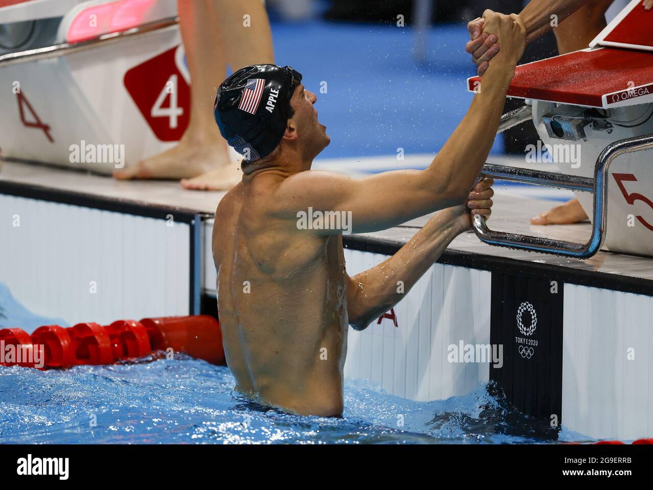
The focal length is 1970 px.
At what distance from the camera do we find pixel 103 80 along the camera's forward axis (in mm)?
10342

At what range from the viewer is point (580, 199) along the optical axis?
21.4 ft

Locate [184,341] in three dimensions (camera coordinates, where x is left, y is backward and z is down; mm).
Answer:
(531, -7355, 360)

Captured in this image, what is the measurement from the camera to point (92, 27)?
10210 millimetres

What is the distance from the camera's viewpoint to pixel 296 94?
191 inches

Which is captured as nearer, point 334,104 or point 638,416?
point 638,416

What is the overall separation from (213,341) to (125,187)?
214 centimetres

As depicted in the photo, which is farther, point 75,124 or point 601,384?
point 75,124

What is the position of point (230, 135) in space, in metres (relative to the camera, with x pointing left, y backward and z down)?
(0.23, -4.80, -0.27)

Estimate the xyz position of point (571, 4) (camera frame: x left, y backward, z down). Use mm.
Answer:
(-719, -5774, -703)

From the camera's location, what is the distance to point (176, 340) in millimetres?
7320

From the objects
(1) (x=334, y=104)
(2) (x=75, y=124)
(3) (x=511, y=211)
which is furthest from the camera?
(1) (x=334, y=104)

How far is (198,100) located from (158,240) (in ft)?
4.48

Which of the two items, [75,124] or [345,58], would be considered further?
[345,58]

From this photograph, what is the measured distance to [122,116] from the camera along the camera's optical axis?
34.2 ft

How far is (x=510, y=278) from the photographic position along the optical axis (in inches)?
234

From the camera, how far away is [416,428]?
5.92m

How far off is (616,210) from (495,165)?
0.55 meters

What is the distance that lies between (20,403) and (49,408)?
4.9 inches

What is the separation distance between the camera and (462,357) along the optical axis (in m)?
6.27

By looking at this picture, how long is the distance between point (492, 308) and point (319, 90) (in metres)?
15.2

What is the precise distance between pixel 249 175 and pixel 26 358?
6.51 feet

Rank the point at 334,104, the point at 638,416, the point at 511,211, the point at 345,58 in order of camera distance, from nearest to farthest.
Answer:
the point at 638,416 < the point at 511,211 < the point at 334,104 < the point at 345,58
